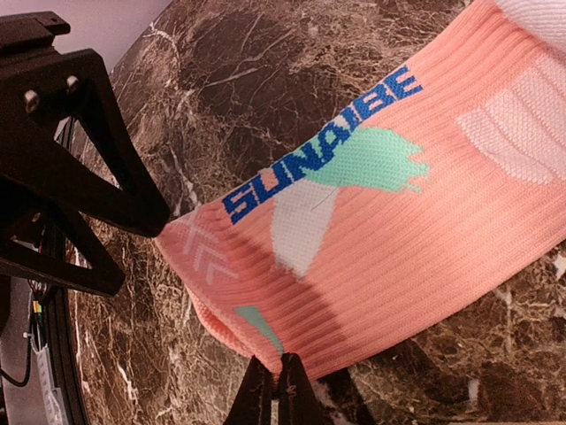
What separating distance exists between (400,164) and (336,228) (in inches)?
1.27

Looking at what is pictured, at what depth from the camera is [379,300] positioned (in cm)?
9.2

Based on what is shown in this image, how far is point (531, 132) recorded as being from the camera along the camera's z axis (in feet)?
0.239

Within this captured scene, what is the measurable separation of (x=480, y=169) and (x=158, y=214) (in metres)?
0.113

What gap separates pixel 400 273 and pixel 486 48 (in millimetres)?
91

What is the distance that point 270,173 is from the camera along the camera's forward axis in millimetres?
128

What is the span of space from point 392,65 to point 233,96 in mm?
93

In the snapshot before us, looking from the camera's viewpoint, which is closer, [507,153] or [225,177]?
[507,153]

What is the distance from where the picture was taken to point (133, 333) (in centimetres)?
16.3

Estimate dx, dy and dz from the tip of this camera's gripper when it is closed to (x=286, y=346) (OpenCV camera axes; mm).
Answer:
(4, -4, 8)

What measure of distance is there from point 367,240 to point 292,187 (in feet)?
0.124

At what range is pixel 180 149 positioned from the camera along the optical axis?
0.184 meters

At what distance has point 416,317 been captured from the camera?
0.278 ft

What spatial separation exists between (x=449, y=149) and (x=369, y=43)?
7.2 centimetres

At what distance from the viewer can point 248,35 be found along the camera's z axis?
0.600 feet

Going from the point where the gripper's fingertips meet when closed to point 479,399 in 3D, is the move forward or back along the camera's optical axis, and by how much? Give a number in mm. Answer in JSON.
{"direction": "back", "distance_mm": 26}

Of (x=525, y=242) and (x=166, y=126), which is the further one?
(x=166, y=126)

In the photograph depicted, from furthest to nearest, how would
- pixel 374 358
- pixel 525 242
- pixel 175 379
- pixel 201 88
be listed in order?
1. pixel 201 88
2. pixel 175 379
3. pixel 374 358
4. pixel 525 242

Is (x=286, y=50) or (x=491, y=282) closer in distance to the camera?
(x=491, y=282)

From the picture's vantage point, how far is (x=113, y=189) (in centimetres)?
9.2

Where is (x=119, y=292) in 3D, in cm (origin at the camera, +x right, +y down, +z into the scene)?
(-10.5, 5.4, 18.2)

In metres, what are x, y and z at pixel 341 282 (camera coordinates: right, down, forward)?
(0.023, 0.024, 0.100)

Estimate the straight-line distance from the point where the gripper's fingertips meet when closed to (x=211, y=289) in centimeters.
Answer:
3.7

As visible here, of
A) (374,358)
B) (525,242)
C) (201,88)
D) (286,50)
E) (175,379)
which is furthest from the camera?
(201,88)

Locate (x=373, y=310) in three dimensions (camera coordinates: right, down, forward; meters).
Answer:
(0.033, 0.032, 0.092)

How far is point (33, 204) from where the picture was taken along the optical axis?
0.106 meters

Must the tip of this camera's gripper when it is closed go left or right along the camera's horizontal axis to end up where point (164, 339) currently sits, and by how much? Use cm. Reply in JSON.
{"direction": "left", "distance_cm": 6.0}
